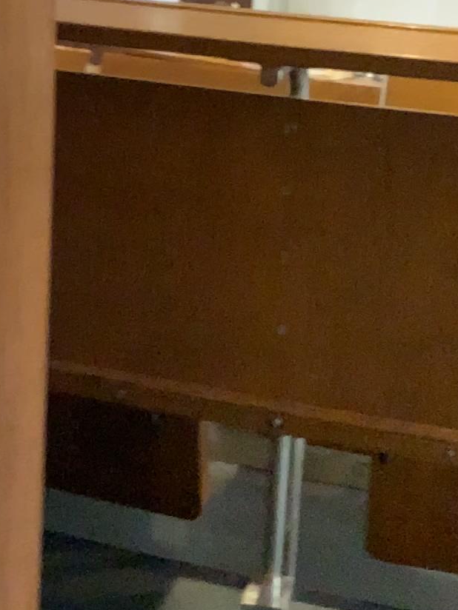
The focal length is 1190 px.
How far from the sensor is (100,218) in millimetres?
1535

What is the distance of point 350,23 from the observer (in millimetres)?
1288

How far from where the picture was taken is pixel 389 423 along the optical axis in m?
1.52

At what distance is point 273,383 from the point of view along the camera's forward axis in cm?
155

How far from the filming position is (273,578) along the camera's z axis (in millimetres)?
1674

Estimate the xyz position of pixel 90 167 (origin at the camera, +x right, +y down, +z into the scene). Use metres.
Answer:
(-0.18, -0.18, 1.51)

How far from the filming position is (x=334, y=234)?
145 centimetres

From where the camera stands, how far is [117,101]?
1.46 meters

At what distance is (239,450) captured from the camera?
199cm

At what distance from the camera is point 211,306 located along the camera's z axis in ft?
5.04
